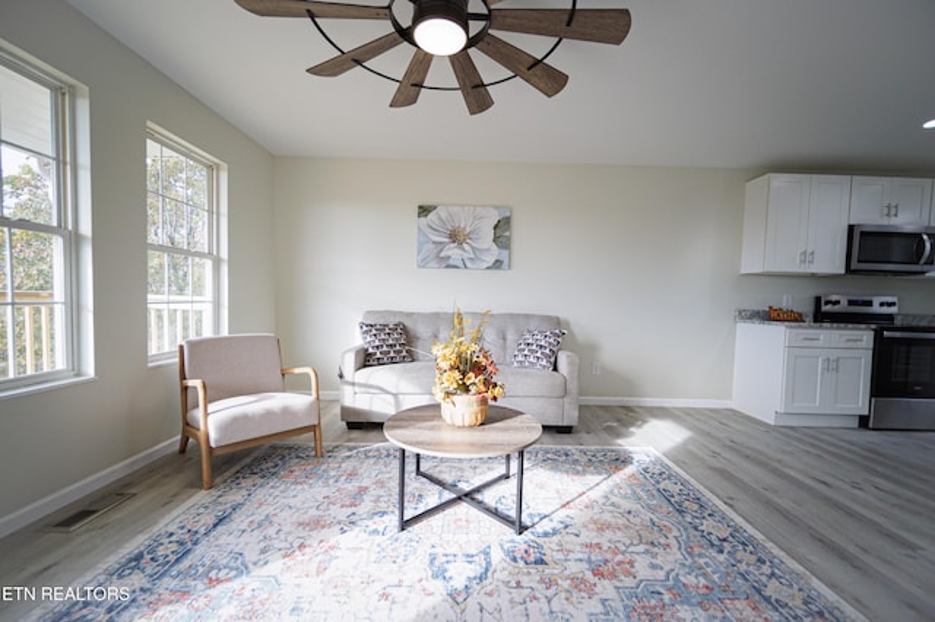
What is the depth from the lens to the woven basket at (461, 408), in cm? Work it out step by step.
Opposite edges: (440, 410), (488, 410)
Actual span across the line of sight: about 25.1 cm
Span in the image = 488 - 440 = 48 px
Focal length: about 360 px
Depth = focal length * actual span / span in the image = 360 * 25.1 / 48 = 188.2 cm
